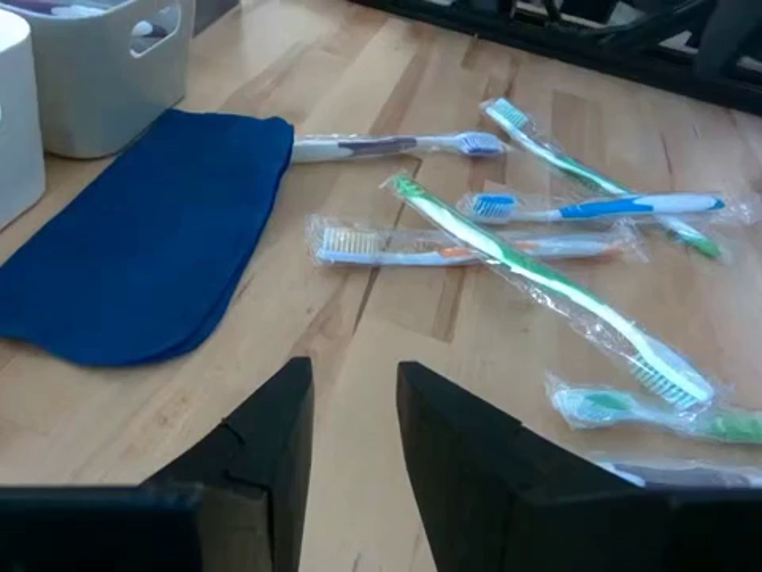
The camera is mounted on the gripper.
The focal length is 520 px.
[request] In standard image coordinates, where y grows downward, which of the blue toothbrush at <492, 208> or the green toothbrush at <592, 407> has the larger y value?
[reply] The green toothbrush.
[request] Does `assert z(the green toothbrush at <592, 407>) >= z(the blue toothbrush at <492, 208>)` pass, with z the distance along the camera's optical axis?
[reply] No.
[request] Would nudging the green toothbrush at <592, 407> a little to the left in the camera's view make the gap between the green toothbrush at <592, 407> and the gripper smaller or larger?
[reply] Smaller.
